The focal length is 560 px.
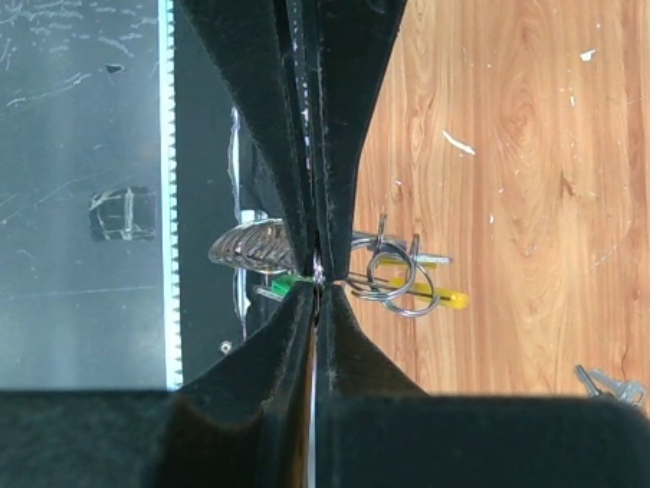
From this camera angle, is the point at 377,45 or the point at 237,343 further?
the point at 237,343

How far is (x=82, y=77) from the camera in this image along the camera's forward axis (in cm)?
49.0

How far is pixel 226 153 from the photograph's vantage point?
0.487 meters

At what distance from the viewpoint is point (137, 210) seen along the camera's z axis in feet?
1.610

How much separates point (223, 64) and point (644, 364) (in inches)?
19.51

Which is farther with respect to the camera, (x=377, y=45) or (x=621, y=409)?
(x=377, y=45)

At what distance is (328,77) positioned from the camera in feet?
0.345

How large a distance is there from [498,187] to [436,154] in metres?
0.061

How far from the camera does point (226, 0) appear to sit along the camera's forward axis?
9.1cm

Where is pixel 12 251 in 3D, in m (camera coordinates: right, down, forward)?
(-0.274, 0.006, 0.495)

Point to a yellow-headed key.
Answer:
(456, 300)

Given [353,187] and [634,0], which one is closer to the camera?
[353,187]

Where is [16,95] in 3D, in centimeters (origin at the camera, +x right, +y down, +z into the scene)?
(-27.1, -13.1, 49.3)

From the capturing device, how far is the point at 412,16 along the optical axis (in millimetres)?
480

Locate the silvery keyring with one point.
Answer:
(245, 244)

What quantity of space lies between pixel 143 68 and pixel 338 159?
0.425m

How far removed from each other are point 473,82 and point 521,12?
75 millimetres

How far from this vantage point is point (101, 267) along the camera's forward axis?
493 millimetres

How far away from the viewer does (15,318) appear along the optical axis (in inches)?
19.55
